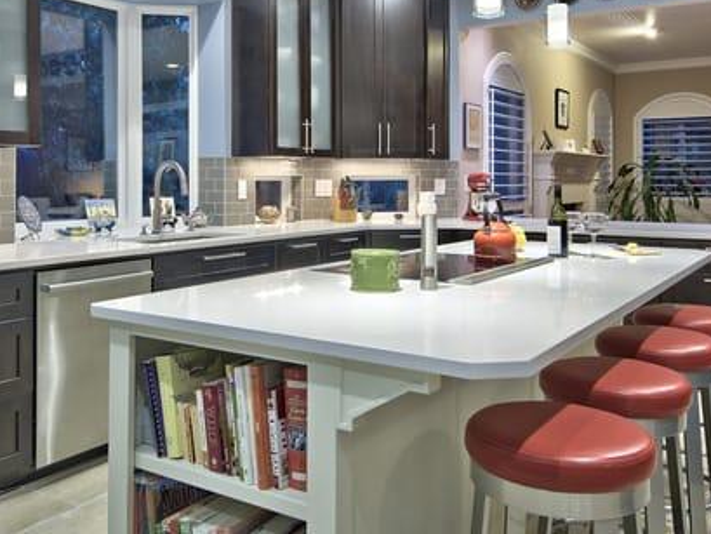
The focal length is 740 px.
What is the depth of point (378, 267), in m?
2.027
